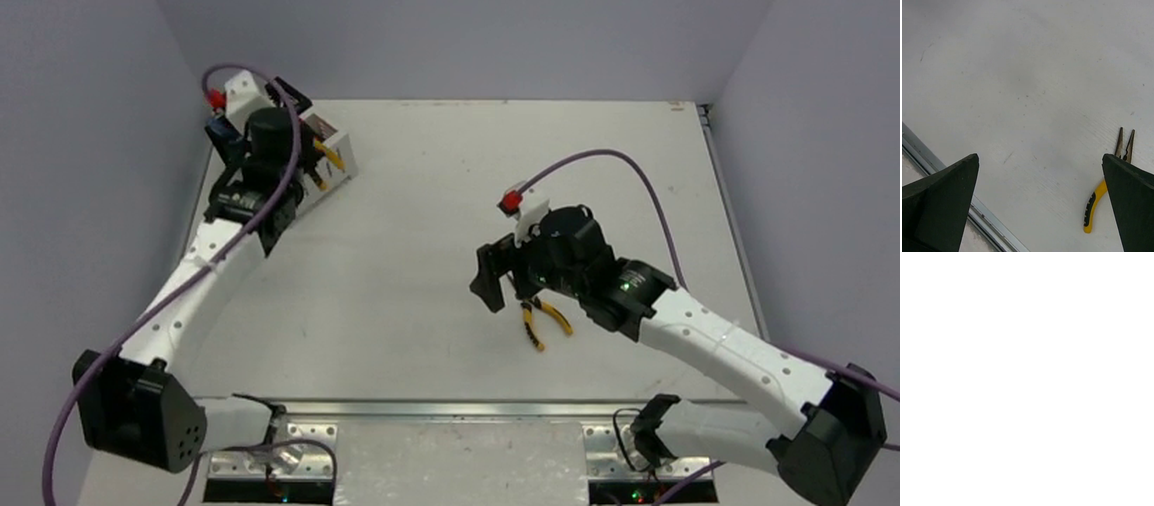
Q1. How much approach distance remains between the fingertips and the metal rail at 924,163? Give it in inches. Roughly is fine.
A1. 5 inches

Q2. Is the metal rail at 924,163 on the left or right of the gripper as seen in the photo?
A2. Left

